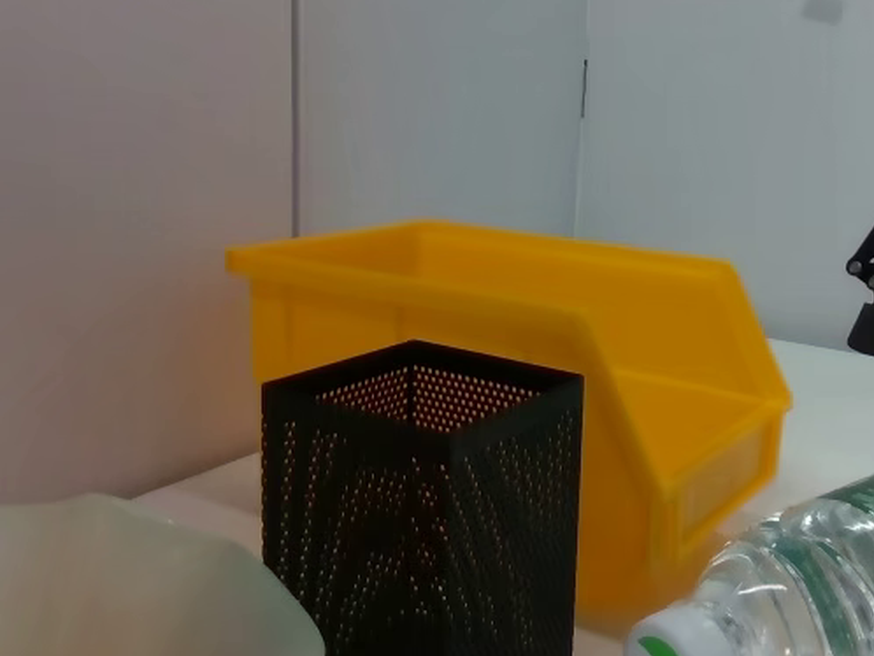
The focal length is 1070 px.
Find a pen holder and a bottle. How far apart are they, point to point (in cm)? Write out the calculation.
Pen holder: at (423, 462), depth: about 28.3 cm
Bottle: at (839, 581), depth: about 34.7 cm
Offset in the image plane: about 13.6 cm
Depth offset = 34.7 - 28.3 = 6.4 cm
Distance = sqrt(offset in the image plane^2 + depth offset^2) = sqrt(13.6^2 + 6.4^2) = 15.0 cm
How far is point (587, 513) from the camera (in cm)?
39.0
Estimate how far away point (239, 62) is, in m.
0.523
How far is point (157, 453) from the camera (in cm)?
50.9
